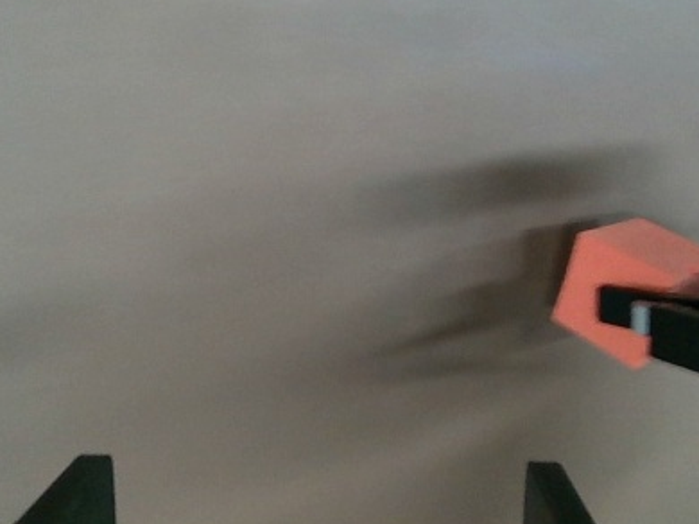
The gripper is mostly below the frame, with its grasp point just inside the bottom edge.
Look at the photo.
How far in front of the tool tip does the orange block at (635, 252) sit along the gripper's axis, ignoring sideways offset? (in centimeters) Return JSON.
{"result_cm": 21.5}
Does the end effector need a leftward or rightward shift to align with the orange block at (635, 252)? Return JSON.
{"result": "right"}
